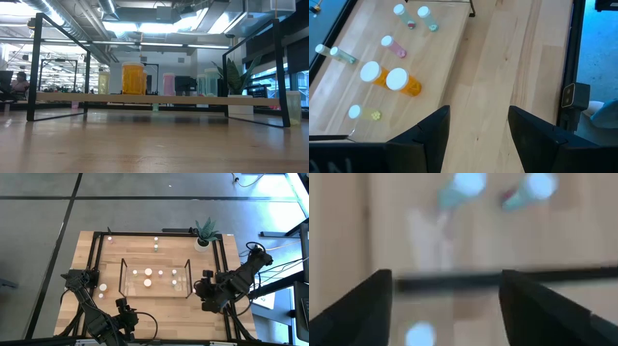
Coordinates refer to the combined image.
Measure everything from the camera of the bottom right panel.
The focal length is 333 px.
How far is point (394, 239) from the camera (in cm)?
31.4
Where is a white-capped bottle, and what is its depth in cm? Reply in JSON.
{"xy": [420, 340], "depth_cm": 28.9}
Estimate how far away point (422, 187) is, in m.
0.330
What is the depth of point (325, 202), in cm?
34.9
